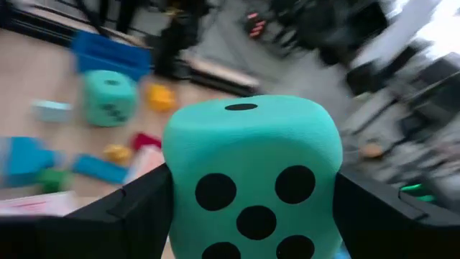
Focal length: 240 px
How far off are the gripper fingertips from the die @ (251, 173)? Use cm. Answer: 2.3
